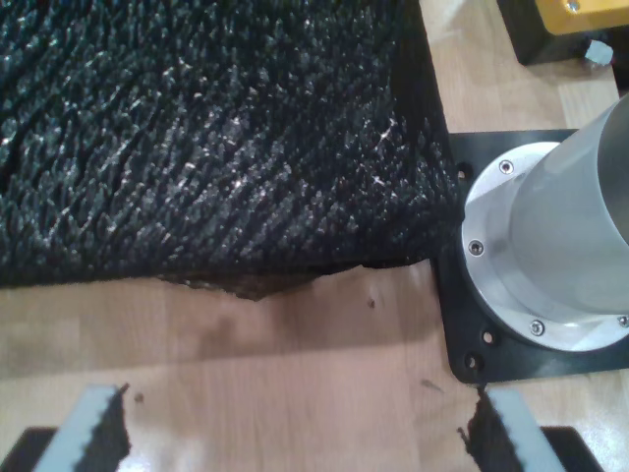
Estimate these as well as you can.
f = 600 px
I want the one farther from the camera, the surface at 147,36 or the surface at 263,284.
=> The surface at 263,284.
I want to know how far the surface at 519,185 is from the camera. A rough figure will do. Spell it out.
=> Thirty-three centimetres.
What's the distance to the surface at 93,226 from the camera position? A rough figure will do. Spell it out.
=> Twenty-three centimetres.
Judging by depth only, is the surface at 191,140 nearer to the viewer than the surface at 554,192?
=> Yes.
Estimate depth: the surface at 18,123. A rough figure will do. Spell it out.
=> Twenty-three centimetres.
Between the surface at 93,226 and the surface at 147,36, what's the distance? A rough figure will do. Spell it out.
=> Eight centimetres.
What's the distance between the surface at 554,192 and the surface at 519,185? A rough figure will do. Spell it out.
=> Five centimetres.
